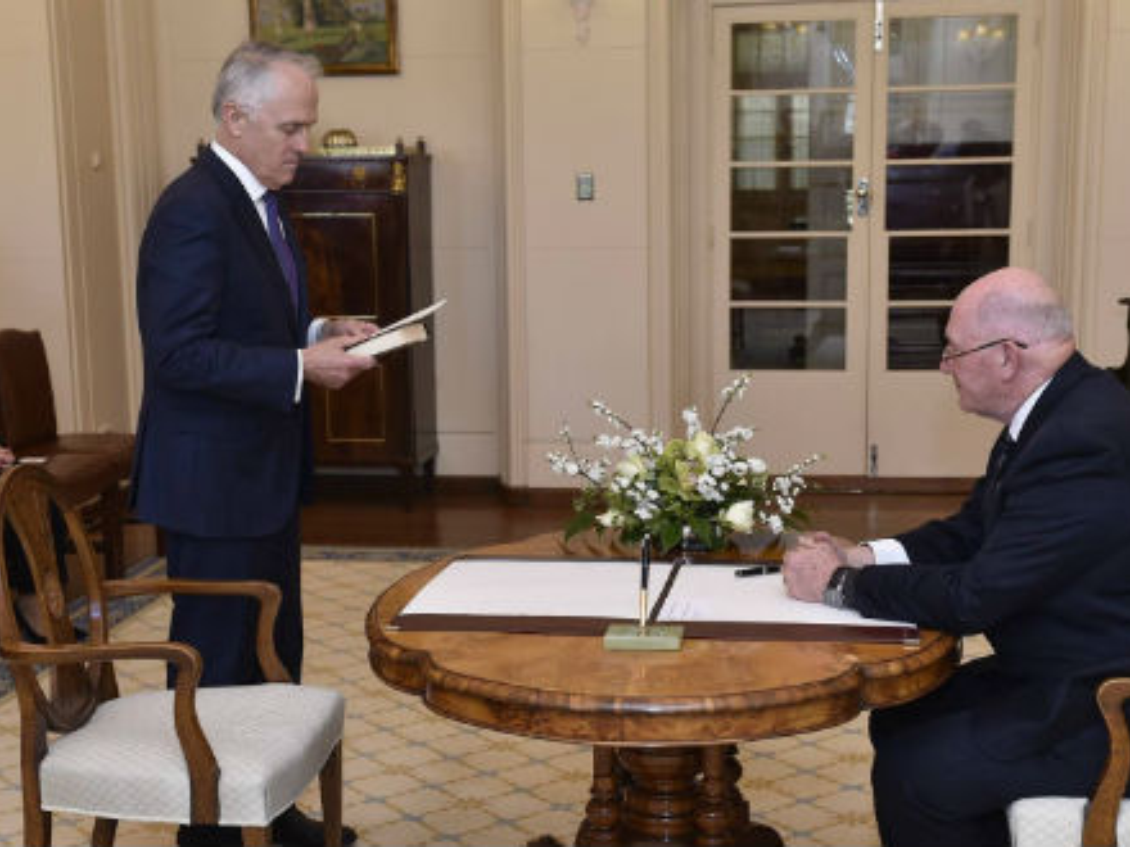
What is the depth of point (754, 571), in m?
3.314
